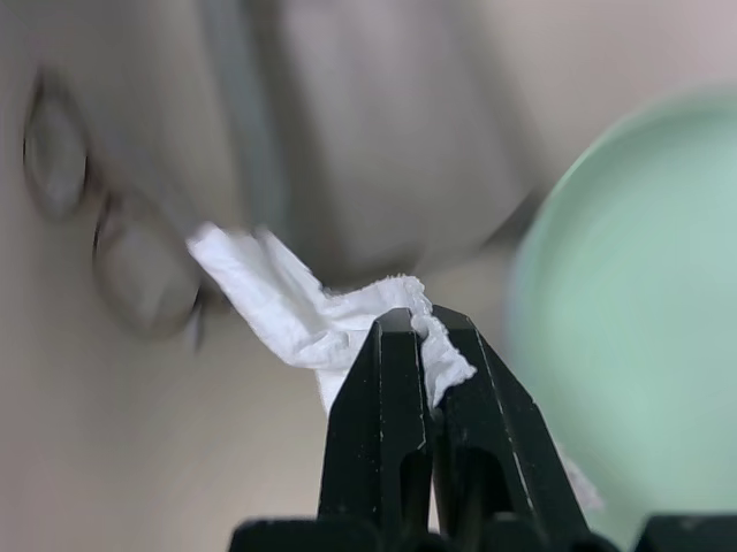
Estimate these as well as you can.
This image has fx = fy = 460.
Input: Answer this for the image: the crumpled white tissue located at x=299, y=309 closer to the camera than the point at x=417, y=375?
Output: no
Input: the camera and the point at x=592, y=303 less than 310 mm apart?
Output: yes
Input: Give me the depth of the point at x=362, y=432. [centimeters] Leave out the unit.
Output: 6.1
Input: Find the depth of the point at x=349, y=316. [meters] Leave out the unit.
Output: 0.104
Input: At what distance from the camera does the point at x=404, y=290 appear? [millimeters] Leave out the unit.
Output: 102
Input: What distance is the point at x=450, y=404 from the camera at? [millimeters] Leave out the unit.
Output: 66
